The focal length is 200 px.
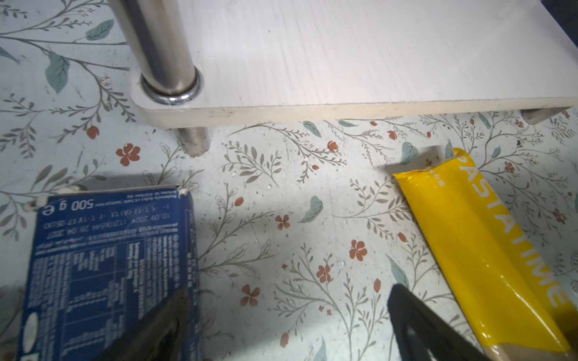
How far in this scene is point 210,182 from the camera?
0.531ft

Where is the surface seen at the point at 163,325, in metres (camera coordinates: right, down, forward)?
(-0.046, 0.050, 0.075)

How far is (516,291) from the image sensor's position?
0.156 metres

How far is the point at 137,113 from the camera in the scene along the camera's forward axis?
0.168 m

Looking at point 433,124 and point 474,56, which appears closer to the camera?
point 474,56

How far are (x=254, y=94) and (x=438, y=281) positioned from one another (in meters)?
0.210

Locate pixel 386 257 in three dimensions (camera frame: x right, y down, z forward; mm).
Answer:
(84, 62, 175)

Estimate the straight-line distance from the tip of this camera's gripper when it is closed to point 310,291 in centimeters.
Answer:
6.5

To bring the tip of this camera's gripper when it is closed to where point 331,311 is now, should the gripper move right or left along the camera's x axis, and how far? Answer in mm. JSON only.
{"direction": "right", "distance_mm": 32}

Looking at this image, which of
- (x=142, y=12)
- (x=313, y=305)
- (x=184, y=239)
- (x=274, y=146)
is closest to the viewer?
(x=142, y=12)

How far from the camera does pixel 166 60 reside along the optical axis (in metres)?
0.091

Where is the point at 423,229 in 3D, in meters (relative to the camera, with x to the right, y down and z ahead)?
(0.123, 0.042, 0.184)

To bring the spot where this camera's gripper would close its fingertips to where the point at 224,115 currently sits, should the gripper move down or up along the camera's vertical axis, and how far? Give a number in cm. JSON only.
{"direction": "up", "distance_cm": 8.6}

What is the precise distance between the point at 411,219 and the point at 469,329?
0.093 meters

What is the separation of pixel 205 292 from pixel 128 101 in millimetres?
157

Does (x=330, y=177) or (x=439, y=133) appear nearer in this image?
(x=330, y=177)

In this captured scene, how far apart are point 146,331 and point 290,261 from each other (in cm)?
10.1

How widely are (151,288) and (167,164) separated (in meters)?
0.088

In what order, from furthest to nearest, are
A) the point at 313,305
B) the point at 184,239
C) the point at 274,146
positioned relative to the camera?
the point at 274,146 → the point at 313,305 → the point at 184,239

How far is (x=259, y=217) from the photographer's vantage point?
0.161m

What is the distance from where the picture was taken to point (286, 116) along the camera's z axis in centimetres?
13.2

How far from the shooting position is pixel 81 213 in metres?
0.107

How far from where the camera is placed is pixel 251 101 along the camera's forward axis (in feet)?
0.391

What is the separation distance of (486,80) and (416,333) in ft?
0.726

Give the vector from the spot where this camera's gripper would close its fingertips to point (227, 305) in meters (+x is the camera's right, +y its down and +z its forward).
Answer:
(-0.042, 0.029, 0.042)

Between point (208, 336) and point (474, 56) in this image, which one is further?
point (474, 56)

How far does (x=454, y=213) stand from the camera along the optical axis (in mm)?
176
